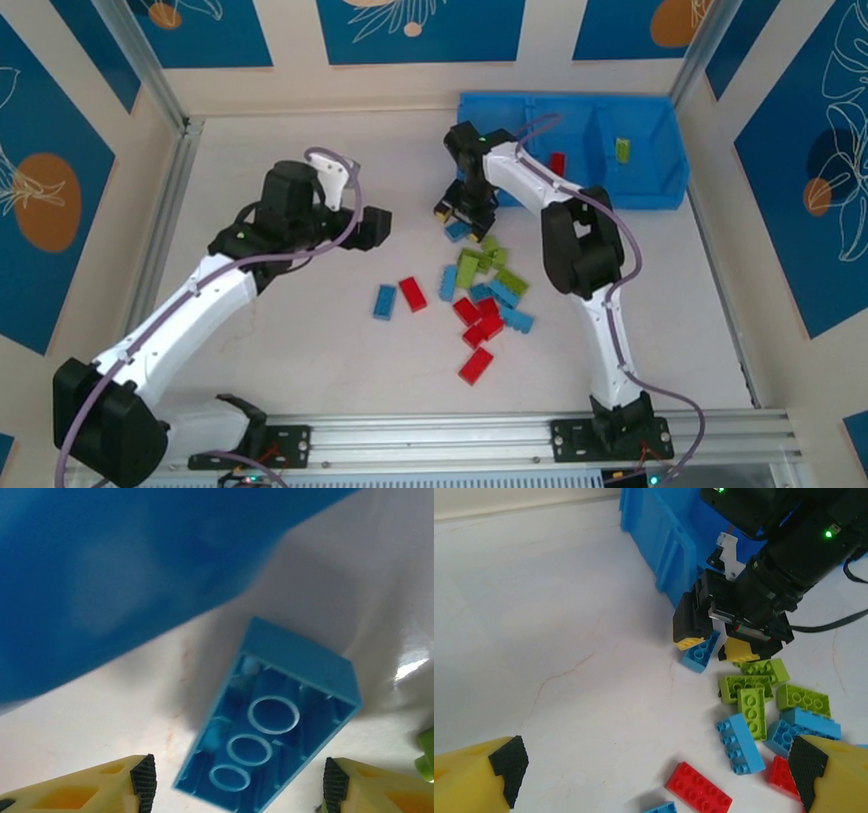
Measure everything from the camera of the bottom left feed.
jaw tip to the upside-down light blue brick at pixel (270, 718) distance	2 cm.
